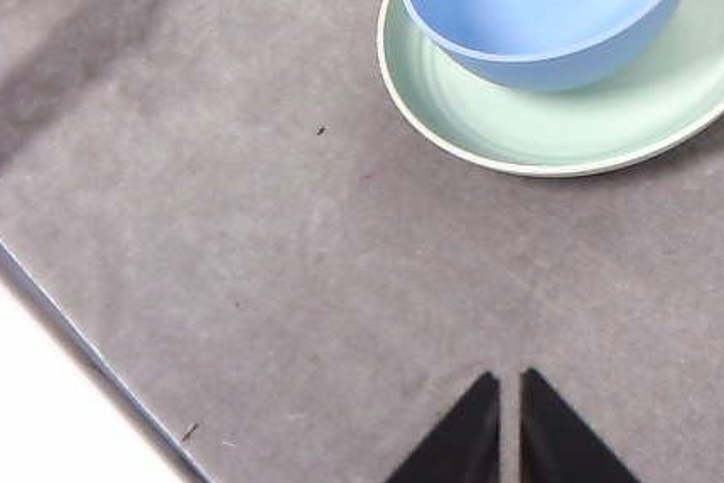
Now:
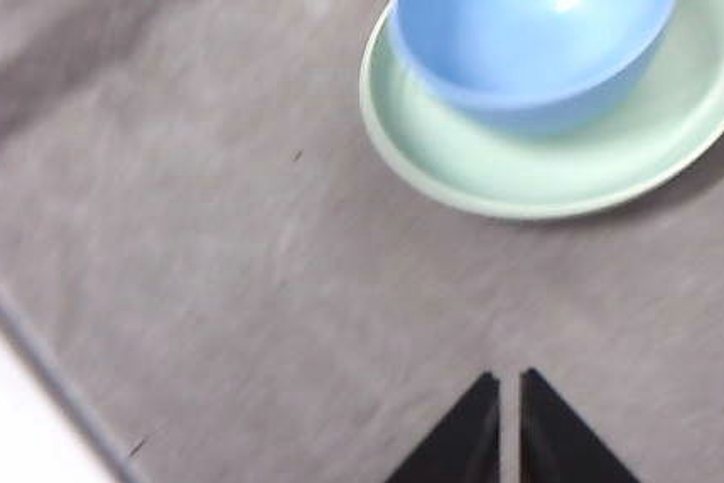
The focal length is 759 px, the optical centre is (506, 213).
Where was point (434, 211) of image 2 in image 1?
[466, 177]
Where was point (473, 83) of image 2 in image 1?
[492, 41]
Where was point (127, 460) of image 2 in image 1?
[181, 444]
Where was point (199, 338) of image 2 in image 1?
[240, 322]
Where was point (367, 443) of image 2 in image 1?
[416, 417]
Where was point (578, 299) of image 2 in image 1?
[622, 256]
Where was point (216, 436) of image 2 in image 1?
[265, 419]
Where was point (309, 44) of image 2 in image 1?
[324, 15]
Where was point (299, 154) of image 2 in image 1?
[324, 129]
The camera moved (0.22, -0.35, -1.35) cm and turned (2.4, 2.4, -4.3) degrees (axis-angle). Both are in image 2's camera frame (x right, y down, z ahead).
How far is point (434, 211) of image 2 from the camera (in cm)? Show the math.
In image 1: (466, 177)
Lens distortion: small
Corrected for the turn = (466, 177) rotated by (-2.4, -2.4, 4.3) degrees = (436, 205)
Disparity in y = 205 − 211 = -6 px, too small to triangulate
Estimated depth ≈ 37.9 cm
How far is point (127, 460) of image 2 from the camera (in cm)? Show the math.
In image 1: (181, 444)
Lens distortion: small
Corrected for the turn = (181, 444) rotated by (-2.4, -2.4, 4.3) degrees = (120, 457)
Disparity in x = 120 − 127 = -7 px, too small to triangulate
Estimated depth ≈ 33.7 cm
